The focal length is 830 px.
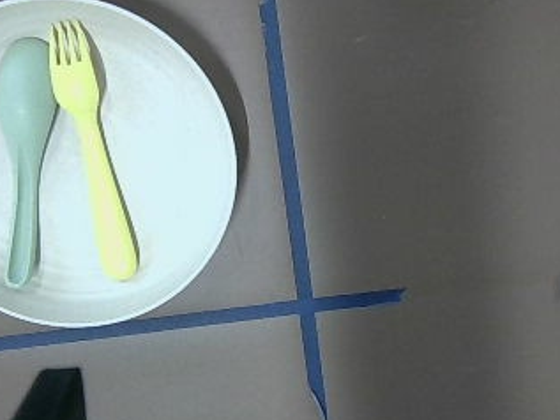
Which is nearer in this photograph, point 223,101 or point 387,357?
point 223,101

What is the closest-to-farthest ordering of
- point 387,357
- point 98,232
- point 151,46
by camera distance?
point 151,46, point 98,232, point 387,357

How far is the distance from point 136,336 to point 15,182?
0.409 ft

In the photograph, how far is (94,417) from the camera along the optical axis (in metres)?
0.55

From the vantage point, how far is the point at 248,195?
50.3 centimetres

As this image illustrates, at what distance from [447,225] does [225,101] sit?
6.11 inches

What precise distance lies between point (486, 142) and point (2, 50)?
0.29 metres

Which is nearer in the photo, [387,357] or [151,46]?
[151,46]

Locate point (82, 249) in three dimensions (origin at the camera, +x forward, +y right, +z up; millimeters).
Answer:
(510, -122, -24)

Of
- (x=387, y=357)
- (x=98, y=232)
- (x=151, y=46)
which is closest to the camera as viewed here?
(x=151, y=46)

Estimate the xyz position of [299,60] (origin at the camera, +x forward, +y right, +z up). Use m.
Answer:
(0.477, 0.011, 0.087)

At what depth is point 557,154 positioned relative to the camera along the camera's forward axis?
1.622ft

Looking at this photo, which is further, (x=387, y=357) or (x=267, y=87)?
(x=387, y=357)

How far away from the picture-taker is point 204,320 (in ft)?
1.73

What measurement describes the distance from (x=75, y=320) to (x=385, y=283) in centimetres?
19.2

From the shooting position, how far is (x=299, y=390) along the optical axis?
1.780 feet

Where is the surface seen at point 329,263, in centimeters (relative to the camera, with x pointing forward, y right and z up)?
(51.6, 3.1, -3.3)

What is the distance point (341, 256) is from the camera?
0.52m

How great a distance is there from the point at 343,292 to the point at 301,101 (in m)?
0.12

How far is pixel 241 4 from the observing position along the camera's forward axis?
467 millimetres

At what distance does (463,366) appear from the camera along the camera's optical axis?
538 mm

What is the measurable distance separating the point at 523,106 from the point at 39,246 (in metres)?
0.30

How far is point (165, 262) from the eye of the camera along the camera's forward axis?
1.657ft
